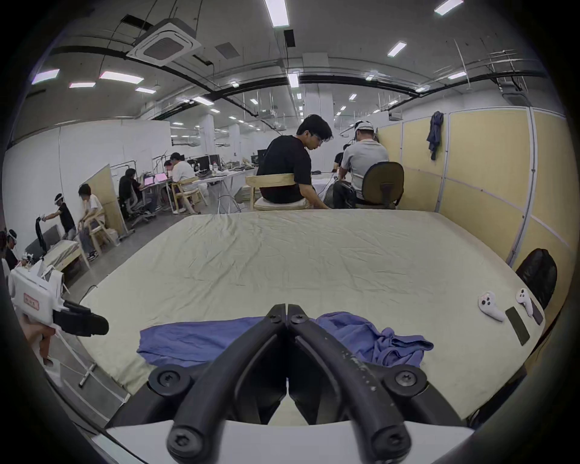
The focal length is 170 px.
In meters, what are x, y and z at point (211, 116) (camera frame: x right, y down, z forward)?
(-3.680, -5.408, 6.272)

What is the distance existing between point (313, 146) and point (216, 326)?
134.3 cm

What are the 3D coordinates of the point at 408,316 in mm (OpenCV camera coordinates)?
(308, 219, 342)

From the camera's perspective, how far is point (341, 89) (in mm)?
5096

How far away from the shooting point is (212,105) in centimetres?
574.1

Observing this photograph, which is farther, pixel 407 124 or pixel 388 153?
pixel 388 153

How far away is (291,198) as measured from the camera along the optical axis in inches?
56.93

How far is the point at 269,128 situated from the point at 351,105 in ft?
13.03

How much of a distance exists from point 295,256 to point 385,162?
1076 mm

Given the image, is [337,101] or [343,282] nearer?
[343,282]

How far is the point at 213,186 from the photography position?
6.11 m

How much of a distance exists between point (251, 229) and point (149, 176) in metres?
4.09

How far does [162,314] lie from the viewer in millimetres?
390

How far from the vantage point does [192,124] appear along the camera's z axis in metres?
6.24

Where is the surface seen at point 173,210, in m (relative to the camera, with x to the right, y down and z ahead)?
(-2.541, -0.487, 3.144)

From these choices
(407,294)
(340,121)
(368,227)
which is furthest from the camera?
(340,121)

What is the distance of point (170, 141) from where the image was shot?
16.256ft

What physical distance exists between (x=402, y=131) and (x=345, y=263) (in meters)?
2.42

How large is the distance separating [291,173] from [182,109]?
735.2 cm

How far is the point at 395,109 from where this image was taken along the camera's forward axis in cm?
637.2

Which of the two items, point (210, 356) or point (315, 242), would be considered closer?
point (210, 356)

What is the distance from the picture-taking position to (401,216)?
94.4 centimetres

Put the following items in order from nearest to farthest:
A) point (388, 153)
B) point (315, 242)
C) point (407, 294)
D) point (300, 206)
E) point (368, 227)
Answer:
point (407, 294), point (315, 242), point (368, 227), point (300, 206), point (388, 153)
